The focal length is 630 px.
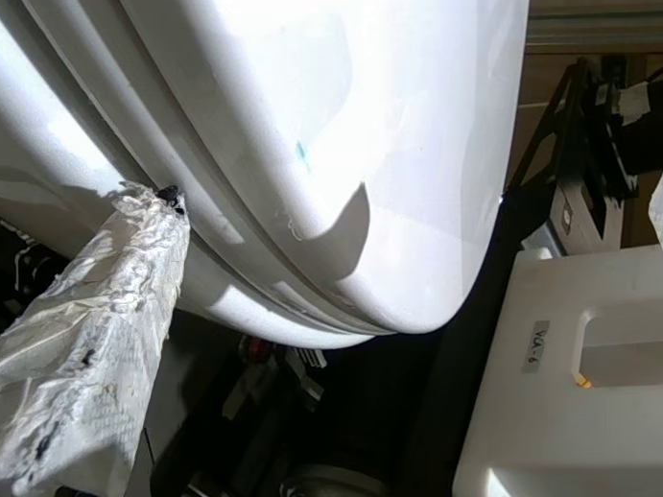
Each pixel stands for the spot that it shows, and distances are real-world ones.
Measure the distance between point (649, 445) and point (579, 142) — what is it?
1.061 ft

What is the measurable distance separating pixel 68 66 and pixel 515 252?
356 millimetres

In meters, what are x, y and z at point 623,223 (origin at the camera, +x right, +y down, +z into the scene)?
(0.295, -0.026, 0.608)

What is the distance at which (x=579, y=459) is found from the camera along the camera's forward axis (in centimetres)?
29.4

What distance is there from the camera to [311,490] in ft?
1.372

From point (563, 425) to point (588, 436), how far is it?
13 mm

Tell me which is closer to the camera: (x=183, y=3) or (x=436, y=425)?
(x=183, y=3)

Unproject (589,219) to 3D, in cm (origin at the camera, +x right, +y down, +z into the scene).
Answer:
(22.6, -2.6, 52.8)

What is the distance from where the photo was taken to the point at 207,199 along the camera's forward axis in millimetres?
128

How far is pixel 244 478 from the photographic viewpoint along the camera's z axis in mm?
549

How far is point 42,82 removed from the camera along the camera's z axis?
4.32 inches

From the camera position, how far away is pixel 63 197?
0.128m

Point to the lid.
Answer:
(325, 67)

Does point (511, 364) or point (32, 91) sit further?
point (511, 364)

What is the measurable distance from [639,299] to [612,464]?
10.4cm

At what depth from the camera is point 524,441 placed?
0.313m

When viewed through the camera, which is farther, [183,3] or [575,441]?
[575,441]

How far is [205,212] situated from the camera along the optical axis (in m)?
0.131
